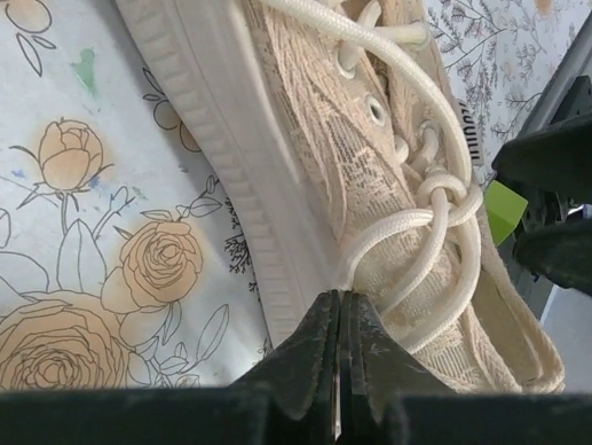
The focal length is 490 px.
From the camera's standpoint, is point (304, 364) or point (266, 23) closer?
point (304, 364)

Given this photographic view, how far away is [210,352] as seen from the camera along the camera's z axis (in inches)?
6.61

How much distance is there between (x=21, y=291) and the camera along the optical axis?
0.131 m

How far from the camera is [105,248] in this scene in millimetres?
145

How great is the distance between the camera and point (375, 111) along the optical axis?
14.1cm

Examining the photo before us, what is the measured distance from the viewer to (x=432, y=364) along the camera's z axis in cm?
14.2

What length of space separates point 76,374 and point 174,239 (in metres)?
0.047

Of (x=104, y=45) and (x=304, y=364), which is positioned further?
(x=104, y=45)

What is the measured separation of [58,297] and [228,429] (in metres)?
0.120

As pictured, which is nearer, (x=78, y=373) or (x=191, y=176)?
(x=78, y=373)

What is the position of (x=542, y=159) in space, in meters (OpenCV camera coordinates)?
(0.096, -0.025, 0.184)

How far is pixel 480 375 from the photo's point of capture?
0.483 ft

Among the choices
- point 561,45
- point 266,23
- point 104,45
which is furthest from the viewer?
point 561,45

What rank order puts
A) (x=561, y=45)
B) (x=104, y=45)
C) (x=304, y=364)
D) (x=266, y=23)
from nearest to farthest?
(x=304, y=364) < (x=266, y=23) < (x=104, y=45) < (x=561, y=45)

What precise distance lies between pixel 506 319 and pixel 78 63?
6.31 inches

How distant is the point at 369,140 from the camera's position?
0.131 meters

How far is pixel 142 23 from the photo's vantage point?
0.139 m

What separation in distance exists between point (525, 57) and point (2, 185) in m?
0.342

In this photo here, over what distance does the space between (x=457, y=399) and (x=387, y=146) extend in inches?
4.35

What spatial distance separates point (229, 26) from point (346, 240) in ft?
0.200

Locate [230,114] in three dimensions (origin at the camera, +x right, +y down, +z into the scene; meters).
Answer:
(-0.017, -0.029, 0.139)

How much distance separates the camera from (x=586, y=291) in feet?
0.496

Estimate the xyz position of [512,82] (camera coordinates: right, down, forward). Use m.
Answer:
(0.152, -0.098, 0.333)
